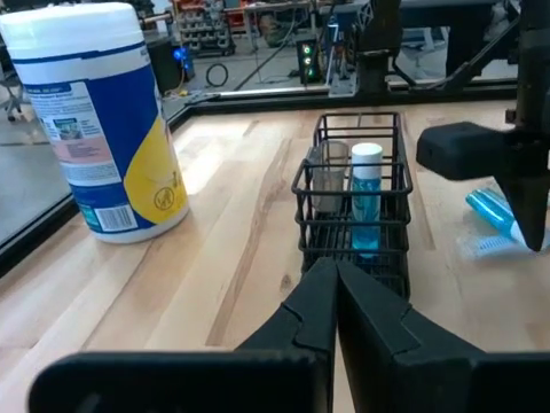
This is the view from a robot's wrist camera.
Depth estimate for the spot at pixel (371,157), please. (Unit: cm)
=> ~28.9 cm.
The spot at pixel (49,56) — depth (cm)?
=> ~30.8 cm.
how far past the spot at pixel (261,251) is the spot at pixel (222,138), depth-wise
(Unit: cm)
=> ~28.4 cm.
Can you measure the spot at pixel (62,332) to the spot at pixel (321,240) (cm)?
=> ~23.3 cm.
Please estimate how far the spot at pixel (261,251) lies from the spot at pixel (222,138). (Unit: cm)
=> ~33.7 cm.
